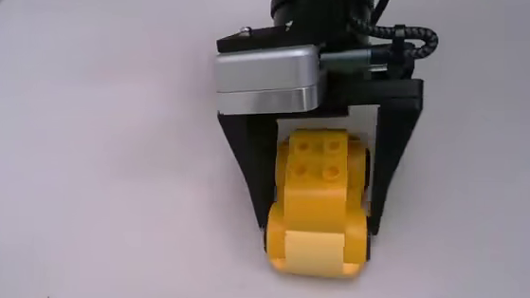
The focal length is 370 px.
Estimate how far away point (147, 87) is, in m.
0.338
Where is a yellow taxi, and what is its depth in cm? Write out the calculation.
Position in the image: (318, 195)
Endpoints: (317, 129), (317, 276)
Size in pixels = 276 - 129 = 147 px
Real size ~ 8.2 cm
Distance = focal length * real size / size in pixels = 370 * 8.2 / 147 = 20.6 cm
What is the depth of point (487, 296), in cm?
20.2
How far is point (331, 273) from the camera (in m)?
0.203
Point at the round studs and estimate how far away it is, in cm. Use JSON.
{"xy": [334, 172], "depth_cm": 19.4}
